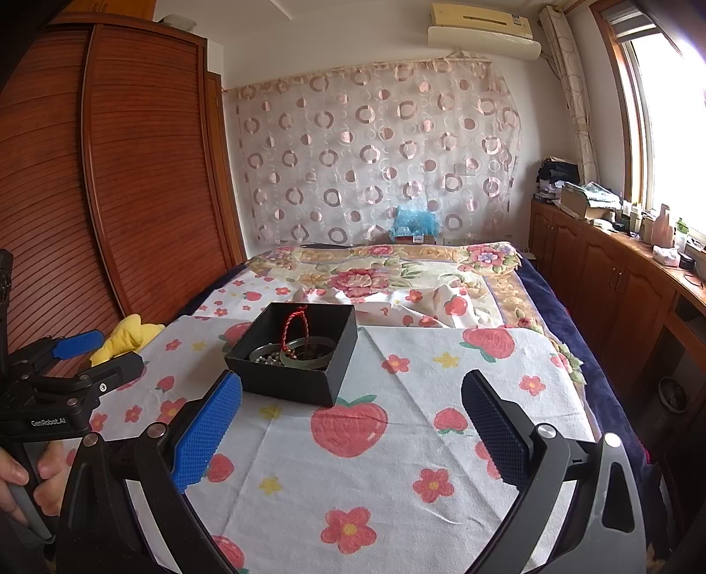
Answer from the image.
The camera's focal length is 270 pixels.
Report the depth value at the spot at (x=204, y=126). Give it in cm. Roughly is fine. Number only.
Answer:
102
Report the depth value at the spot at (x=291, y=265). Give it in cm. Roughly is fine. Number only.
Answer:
138
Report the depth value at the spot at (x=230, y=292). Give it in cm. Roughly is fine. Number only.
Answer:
106
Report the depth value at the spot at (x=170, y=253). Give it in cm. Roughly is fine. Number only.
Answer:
96
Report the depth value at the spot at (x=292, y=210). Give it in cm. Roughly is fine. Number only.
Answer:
216
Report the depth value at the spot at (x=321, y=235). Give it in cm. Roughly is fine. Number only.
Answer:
223
